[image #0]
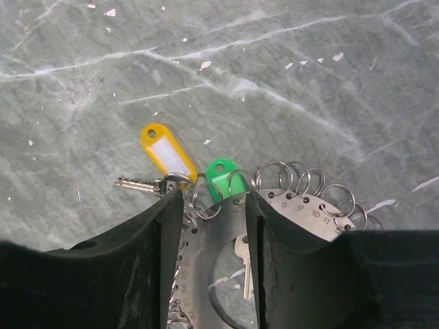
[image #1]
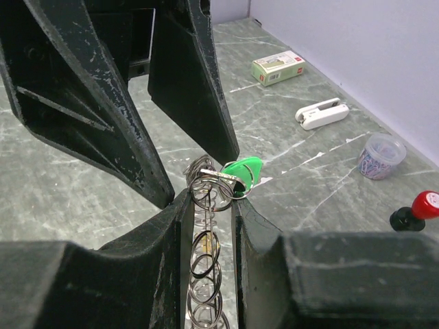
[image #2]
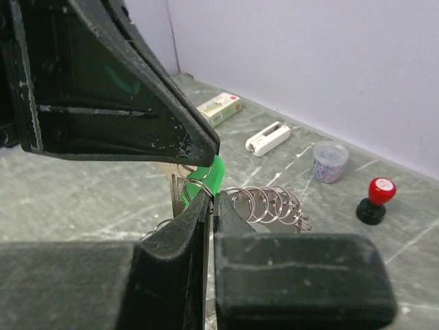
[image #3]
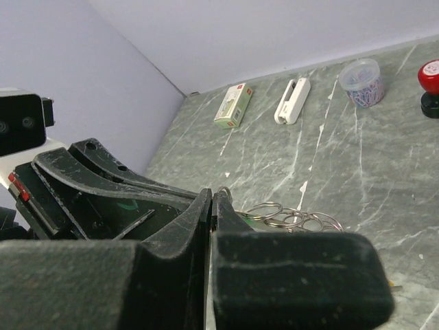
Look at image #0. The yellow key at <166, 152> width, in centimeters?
Approx. 2.2 cm.
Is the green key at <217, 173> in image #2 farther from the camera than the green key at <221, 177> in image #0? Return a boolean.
False
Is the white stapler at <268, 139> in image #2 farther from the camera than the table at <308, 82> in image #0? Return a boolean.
True
